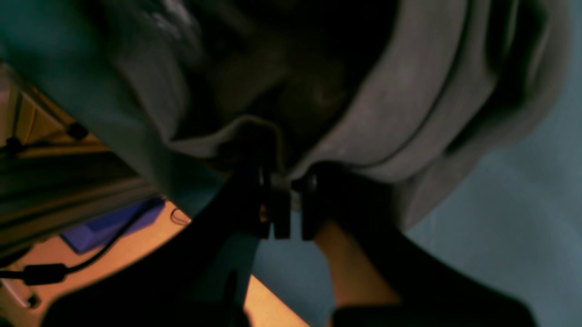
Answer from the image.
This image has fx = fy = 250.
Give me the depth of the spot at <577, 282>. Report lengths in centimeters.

15.4 cm

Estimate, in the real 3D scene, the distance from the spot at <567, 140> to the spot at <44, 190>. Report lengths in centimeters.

38.9 cm

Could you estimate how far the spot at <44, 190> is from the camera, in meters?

0.221 m

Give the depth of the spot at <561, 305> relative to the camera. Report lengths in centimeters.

15.8 cm

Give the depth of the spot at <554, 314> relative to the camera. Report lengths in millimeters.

159 mm

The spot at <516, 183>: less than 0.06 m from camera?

no

